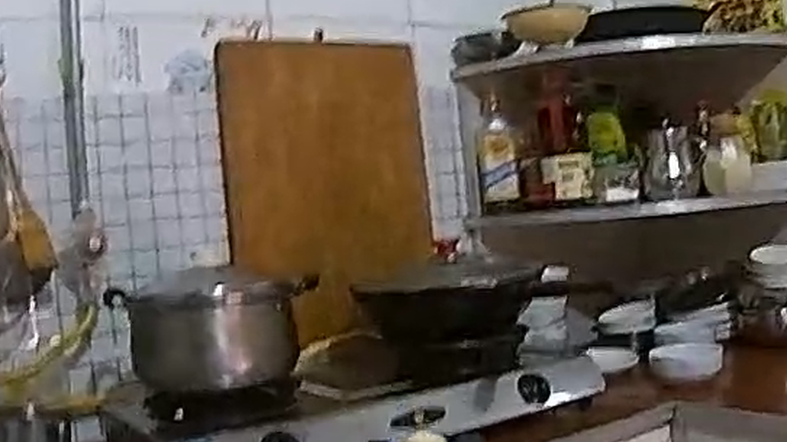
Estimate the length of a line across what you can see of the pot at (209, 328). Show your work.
Real size ≈ 17.3 cm
Edges: (208, 266), (216, 394)
Size in the image = √((216 − 208)² + (394 − 266)²) = 128 px
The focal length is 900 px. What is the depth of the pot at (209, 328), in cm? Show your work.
Depth = focal length × real size ÷ size in the image = 900 × 17.3 ÷ 128 = 121.6 cm
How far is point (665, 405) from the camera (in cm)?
138.2
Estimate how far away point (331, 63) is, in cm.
170.2
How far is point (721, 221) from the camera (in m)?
1.867
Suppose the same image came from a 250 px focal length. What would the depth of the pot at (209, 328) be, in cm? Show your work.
Depth = focal length × real size ÷ size in the image = 250 × 17.3 ÷ 128 = 33.8 cm
